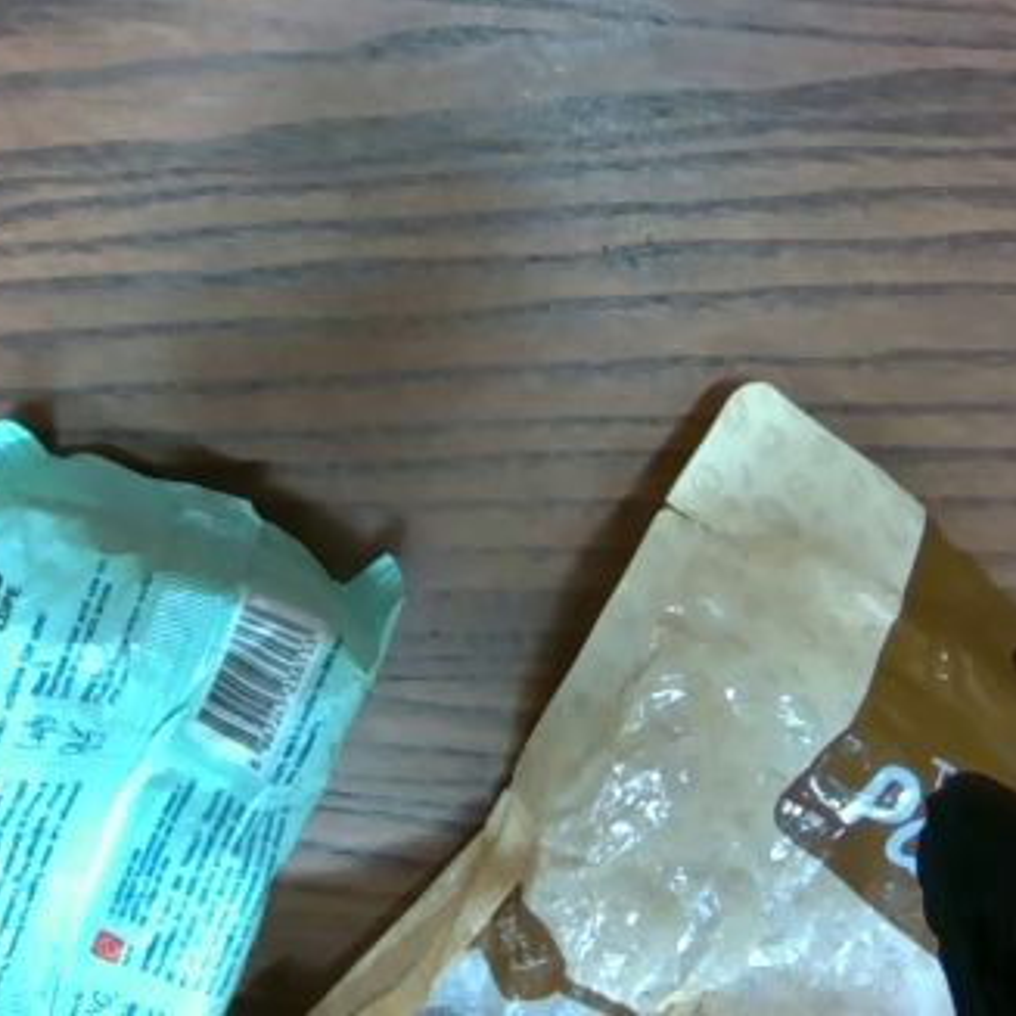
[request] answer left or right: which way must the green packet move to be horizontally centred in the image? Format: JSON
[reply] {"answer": "right"}
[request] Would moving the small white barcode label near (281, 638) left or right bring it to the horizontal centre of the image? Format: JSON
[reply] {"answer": "right"}
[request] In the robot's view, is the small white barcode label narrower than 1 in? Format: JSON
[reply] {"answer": true}
